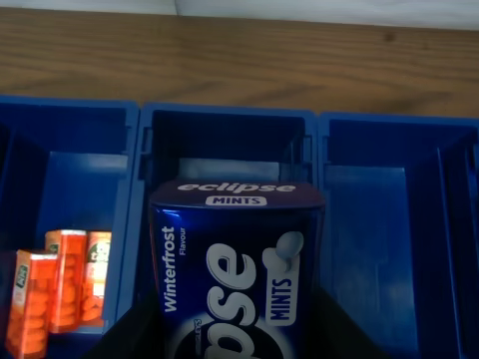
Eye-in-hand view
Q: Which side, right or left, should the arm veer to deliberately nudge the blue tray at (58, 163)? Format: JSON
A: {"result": "left"}
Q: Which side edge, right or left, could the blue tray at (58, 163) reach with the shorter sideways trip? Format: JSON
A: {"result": "left"}
